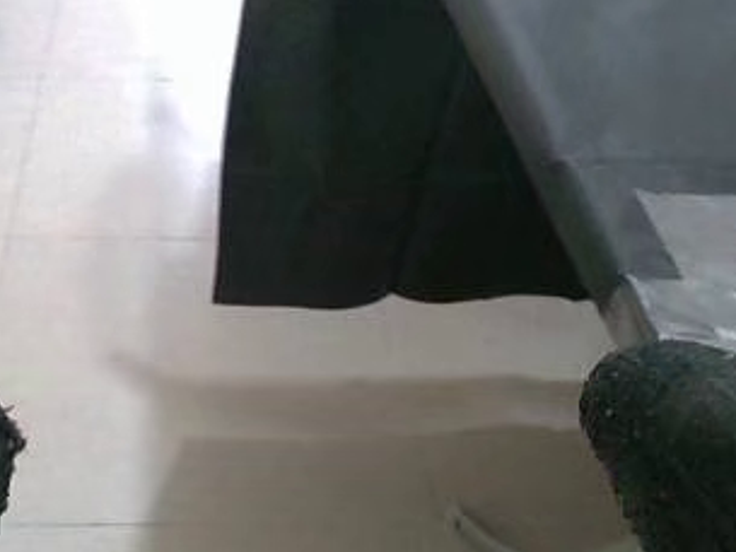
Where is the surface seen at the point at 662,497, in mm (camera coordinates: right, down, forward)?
(26, 20, 92)

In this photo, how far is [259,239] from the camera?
105.0 centimetres

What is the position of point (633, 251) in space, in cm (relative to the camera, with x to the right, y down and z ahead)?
(8.1, -0.7, 31.8)

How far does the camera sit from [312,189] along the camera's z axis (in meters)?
1.000

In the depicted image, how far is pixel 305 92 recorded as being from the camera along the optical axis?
92.7 cm

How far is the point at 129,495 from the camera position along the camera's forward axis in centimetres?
101.6

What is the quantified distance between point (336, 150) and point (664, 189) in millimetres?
637

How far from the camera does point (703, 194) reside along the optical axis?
1.147 ft

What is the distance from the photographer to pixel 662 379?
0.317 ft

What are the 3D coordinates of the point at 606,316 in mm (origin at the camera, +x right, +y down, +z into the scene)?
(71, 13, 306)

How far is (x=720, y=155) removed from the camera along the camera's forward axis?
37.2 cm

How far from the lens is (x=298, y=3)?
2.867 feet

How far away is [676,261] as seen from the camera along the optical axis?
31.6 cm
